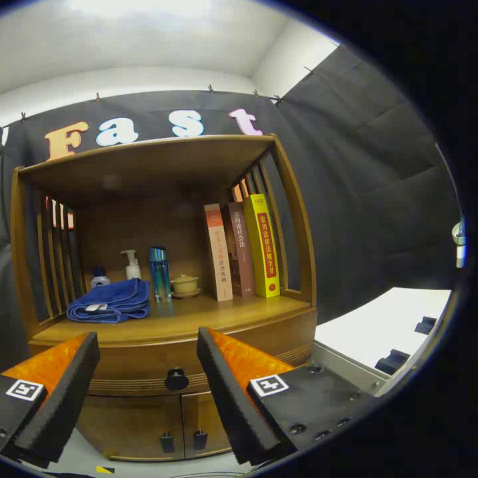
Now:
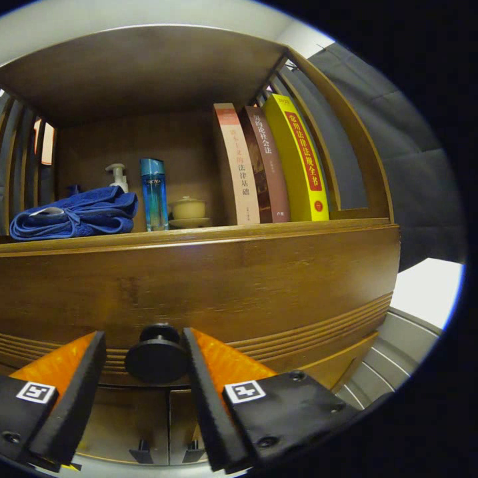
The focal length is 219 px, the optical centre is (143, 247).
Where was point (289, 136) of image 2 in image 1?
[258, 236]
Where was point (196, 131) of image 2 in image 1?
[189, 219]
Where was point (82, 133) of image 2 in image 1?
[100, 221]
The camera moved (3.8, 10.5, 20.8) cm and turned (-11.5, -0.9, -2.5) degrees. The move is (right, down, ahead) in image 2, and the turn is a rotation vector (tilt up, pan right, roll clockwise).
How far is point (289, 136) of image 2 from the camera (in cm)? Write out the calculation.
Same point in image 1: (258, 236)
Lens distortion: too large to triangulate
Depth ≈ 27.3 cm
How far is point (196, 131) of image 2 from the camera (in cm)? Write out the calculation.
Same point in image 1: (189, 219)
Lens distortion: too large to triangulate
Depth ≈ 49.0 cm
